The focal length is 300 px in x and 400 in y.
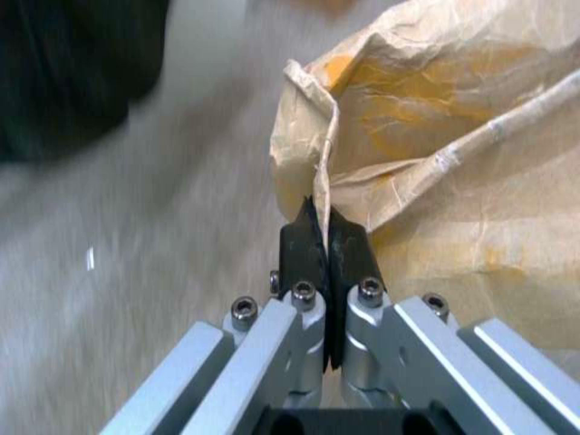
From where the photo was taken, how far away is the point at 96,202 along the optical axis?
15.64 inches

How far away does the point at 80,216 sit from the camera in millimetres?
386

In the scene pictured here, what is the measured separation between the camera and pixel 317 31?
0.568m

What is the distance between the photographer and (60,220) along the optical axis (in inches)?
15.22

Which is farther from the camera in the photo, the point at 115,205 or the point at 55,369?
the point at 115,205

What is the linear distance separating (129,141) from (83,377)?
0.277 metres

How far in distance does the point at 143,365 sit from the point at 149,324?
0.103ft

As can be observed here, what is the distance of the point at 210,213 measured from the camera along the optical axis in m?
0.366

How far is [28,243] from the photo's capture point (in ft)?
1.226

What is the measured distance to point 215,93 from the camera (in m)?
0.504

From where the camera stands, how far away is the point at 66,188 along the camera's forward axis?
1.372 ft

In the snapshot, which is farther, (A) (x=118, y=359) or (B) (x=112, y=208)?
(B) (x=112, y=208)

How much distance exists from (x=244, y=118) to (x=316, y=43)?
19.5 centimetres

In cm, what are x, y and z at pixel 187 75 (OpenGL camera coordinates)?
(-19.0, 19.6, -53.9)

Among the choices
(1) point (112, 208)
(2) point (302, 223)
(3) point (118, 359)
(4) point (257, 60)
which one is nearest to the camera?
(2) point (302, 223)

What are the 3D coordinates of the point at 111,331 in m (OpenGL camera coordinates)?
(-0.183, -0.087, -0.299)

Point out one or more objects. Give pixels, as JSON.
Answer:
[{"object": "crumpled brown paper", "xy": [435, 157]}]

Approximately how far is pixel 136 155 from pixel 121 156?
2.5 centimetres
